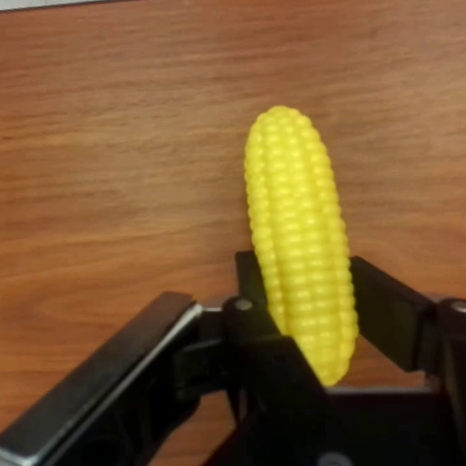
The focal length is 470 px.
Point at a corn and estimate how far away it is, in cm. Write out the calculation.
Location: (296, 214)
Endpoints: (255, 253), (348, 240)
Size in the image = sqrt((348 - 255)^2 + (253 - 240)^2) = 94 px
Physical size ≈ 3.1 cm
Depth = focal length * physical size / size in the image = 470 * 3.1 / 94 = 15.5 cm
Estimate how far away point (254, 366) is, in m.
0.094
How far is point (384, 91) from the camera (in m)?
0.201
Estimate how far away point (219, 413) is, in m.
0.192
